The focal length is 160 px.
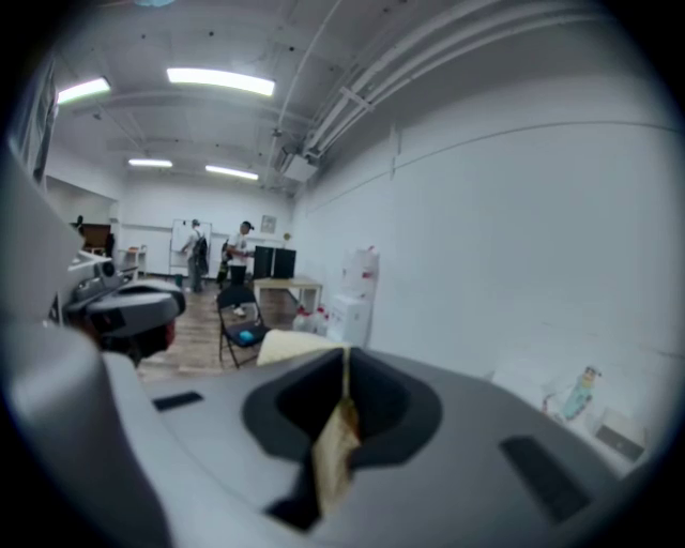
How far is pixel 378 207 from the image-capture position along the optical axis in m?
1.579

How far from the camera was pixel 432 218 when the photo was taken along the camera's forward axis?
105.8 centimetres

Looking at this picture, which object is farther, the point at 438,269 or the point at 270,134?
the point at 270,134

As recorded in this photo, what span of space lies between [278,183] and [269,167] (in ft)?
4.532

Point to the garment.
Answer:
(326,461)

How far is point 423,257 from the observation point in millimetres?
1114

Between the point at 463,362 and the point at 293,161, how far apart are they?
11.792ft

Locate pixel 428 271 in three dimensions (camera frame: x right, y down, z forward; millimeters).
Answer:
(572, 22, 1070)

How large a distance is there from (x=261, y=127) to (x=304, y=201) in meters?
2.061

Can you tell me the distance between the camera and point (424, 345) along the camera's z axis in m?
1.027

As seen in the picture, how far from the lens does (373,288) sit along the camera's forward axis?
1.524 metres

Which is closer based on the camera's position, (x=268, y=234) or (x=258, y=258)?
(x=258, y=258)

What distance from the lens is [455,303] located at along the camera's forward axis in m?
0.882

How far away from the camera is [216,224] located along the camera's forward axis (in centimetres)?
397.1

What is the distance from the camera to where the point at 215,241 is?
4.030 m

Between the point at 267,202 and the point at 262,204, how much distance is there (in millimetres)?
160

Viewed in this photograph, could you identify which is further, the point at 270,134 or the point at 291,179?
the point at 291,179

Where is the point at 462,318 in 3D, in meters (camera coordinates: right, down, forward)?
(0.696, 0.305, 0.830)
